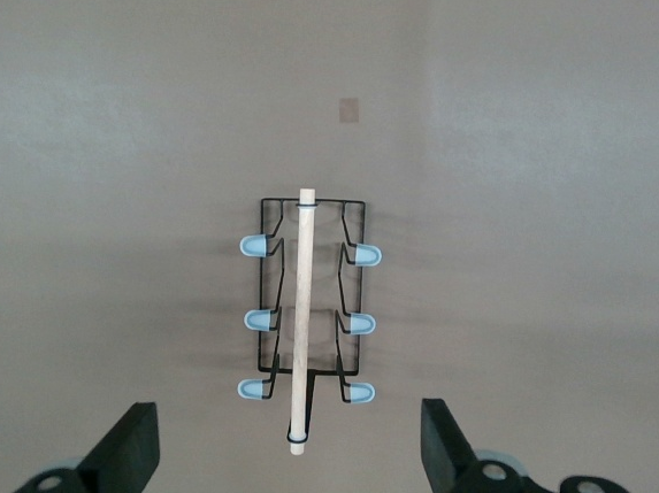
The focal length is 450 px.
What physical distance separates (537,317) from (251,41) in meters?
0.501

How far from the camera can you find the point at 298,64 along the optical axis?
538 mm

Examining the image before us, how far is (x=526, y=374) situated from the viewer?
1.940 ft

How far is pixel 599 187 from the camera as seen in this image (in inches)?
21.91

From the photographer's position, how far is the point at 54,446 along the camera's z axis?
611mm

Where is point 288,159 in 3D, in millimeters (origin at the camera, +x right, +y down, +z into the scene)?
(-52, -109, 554)

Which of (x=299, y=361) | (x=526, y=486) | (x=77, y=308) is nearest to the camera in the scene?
(x=526, y=486)

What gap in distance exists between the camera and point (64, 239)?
22.48 inches

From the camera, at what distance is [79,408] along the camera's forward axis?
603 millimetres

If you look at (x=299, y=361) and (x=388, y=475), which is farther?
(x=388, y=475)

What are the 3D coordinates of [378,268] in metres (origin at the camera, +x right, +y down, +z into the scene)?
(0.063, 0.028, 0.573)

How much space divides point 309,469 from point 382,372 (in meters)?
0.171

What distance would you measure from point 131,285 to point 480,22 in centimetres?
54.6

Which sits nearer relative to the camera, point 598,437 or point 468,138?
point 468,138

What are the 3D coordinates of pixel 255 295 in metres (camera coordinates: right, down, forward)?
(-0.096, 0.064, 0.579)

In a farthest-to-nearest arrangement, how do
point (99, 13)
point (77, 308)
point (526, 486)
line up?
point (77, 308) → point (99, 13) → point (526, 486)

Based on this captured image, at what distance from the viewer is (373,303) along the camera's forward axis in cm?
57.9

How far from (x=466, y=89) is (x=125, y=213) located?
17.87 inches

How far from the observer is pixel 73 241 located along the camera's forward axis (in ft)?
1.874

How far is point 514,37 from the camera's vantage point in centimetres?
53.2

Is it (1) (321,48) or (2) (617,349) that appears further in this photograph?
(2) (617,349)

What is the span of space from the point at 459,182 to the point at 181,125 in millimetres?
354

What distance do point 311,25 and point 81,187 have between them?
35.4 cm
